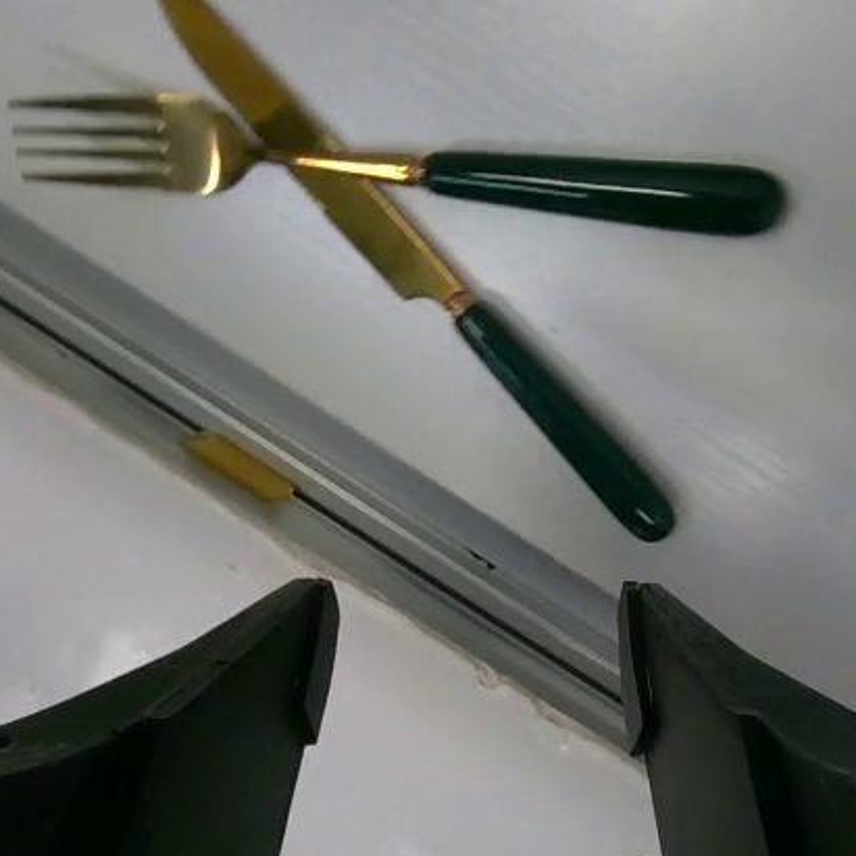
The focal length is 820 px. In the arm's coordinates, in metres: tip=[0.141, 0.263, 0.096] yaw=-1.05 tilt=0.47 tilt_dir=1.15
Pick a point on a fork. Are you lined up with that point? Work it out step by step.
Fork: at (134, 138)
Going straight down, the gripper lands at: (574, 428)
Offset right in the picture ≈ -0.126 m
Offset up in the picture ≈ 0.069 m
Picture right, in the arm's axes = (cos(yaw), sin(yaw)) = (cos(-1.05), sin(-1.05)) = (0.498, -0.867)
Picture up, in the arm's axes = (-sin(yaw), cos(yaw)) = (0.867, 0.498)
Move = offset right × picture right + offset up × picture up = -0.126 × (0.498, -0.867) + 0.069 × (0.867, 0.498) = (-0.003, 0.144) m
New position = tip + move = (0.141, 0.263) + (-0.003, 0.144) = (0.138, 0.407) m
Length of the move = √((-0.003)² + 0.144²) = 0.144 m
Lined up (within 0.02 m)? 0.144 ≥ 0.02, so no
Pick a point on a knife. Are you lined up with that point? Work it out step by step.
Knife: at (367, 225)
Going straight down, the gripper lands at: (574, 428)
Offset right in the picture ≈ -0.057 m
Offset up in the picture ≈ 0.049 m
Picture right, in the arm's axes = (cos(yaw), sin(yaw)) = (cos(-1.05), sin(-1.05)) = (0.498, -0.867)
Picture up, in the arm's axes = (-sin(yaw), cos(yaw)) = (0.867, 0.498)
Move = offset right × picture right + offset up × picture up = -0.057 × (0.498, -0.867) + 0.049 × (0.867, 0.498) = (0.014, 0.074) m
New position = tip + move = (0.141, 0.263) + (0.014, 0.074) = (0.155, 0.337) m
Length of the move = √(0.014² + 0.074²) = 0.075 m
Lined up (within 0.02 m)? 0.075 ≥ 0.02, so no
